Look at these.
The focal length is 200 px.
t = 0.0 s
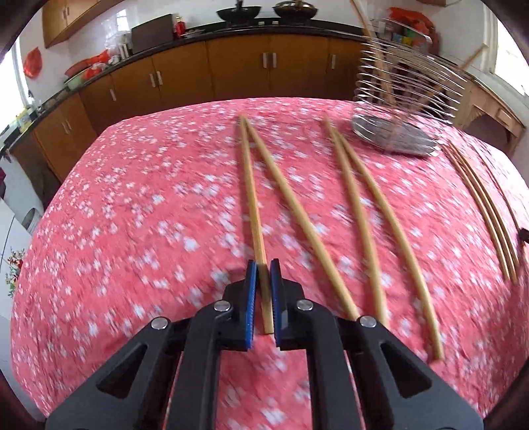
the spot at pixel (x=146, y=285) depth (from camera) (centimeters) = 12.1
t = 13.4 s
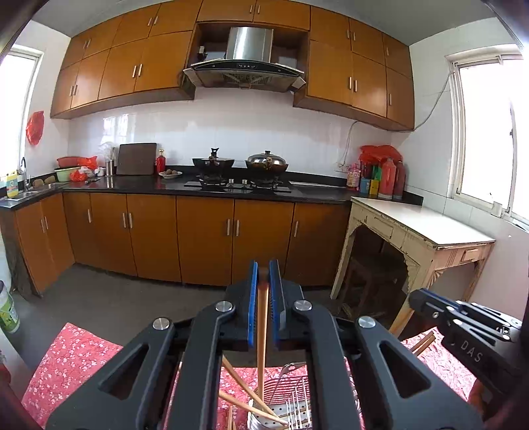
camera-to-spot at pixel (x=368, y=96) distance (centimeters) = 128.3
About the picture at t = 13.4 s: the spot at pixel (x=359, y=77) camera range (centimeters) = 122.6
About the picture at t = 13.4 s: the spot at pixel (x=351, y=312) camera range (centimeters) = 117.8
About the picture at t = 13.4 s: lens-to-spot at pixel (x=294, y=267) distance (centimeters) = 142.2
